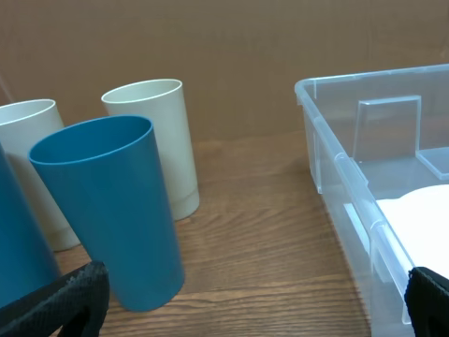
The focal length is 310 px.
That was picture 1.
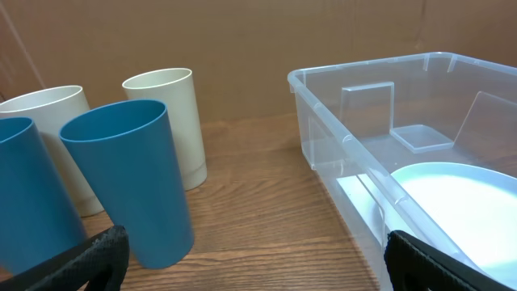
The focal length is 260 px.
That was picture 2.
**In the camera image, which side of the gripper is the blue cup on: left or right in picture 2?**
left

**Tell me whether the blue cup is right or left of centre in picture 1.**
left

